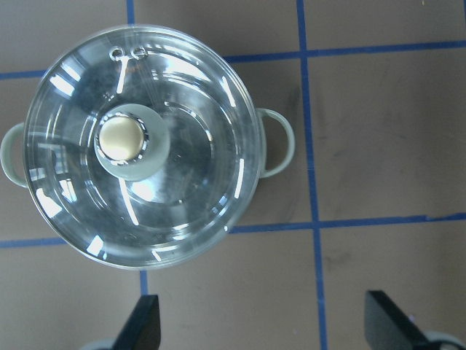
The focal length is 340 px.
Suppose the lid located at (x=143, y=152) gets the label 'larger item' and the beige knob located at (x=121, y=134) gets 'smaller item'. Is that labeling mistaken? -> No.
Which would less easily pass through a narrow gap, the lid located at (x=143, y=152) or the beige knob located at (x=121, y=134)? -> The lid.
